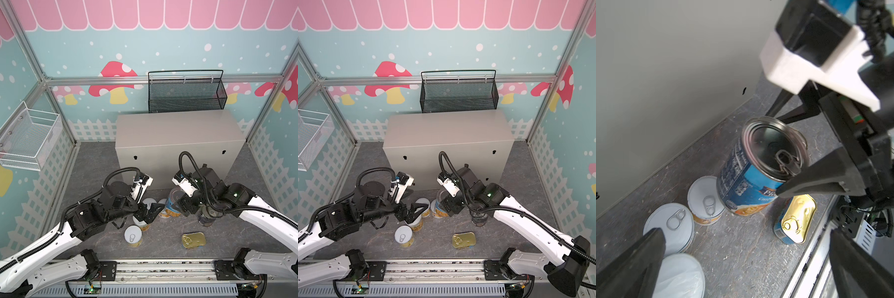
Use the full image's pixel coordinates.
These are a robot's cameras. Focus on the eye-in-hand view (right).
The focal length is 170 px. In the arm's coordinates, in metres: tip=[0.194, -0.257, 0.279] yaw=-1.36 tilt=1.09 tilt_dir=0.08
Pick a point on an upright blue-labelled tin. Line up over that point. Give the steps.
Upright blue-labelled tin: pixel (745, 185)
Spot straight below the gripper: (708, 258)
Gap right in the image ≈ 0.019 m
Gap up in the image ≈ 0.056 m
Image right, in the arm's axes = (cos(yaw), sin(yaw)) = (cos(-1.36), sin(-1.36)) = (0.209, -0.978)
Image up, in the arm's axes = (-sin(yaw), cos(yaw)) = (0.978, 0.209)
Move = gap right × image right + gap up × image up = 0.019 × (0.209, -0.978) + 0.056 × (0.978, 0.209) = (0.059, -0.007) m
New position = tip + move = (0.194, -0.257) + (0.059, -0.007) = (0.253, -0.264) m
Length of the move = √(0.059² + (-0.007)²) = 0.059 m
Lined up before moving (within 0.02 m)? 0.059 ≥ 0.02, so no
